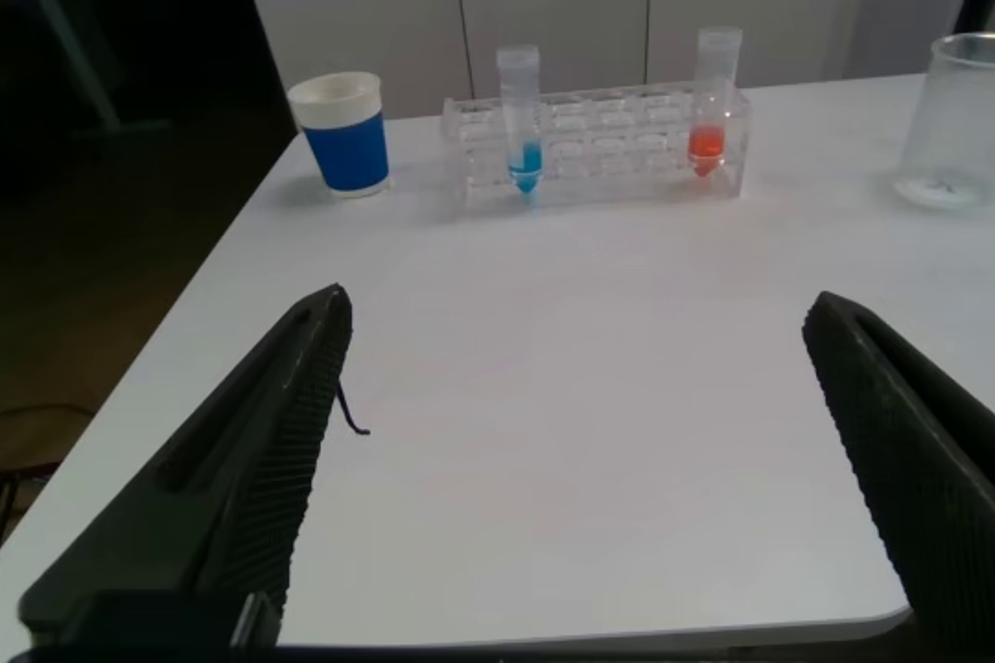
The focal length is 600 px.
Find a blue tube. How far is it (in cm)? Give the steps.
Pixel: (524, 120)
Endpoints: (517, 47), (520, 190)
Size in the image = sqrt((520 - 517)**2 + (190 - 47)**2) = 143 px
Physical size ~ 10.6 cm
Distance from the camera = focal length * physical size / size in the image = 600 * 10.6 / 143 = 44.5 cm
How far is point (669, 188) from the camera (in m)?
0.497
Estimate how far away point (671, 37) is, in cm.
128.3
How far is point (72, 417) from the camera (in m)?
1.488
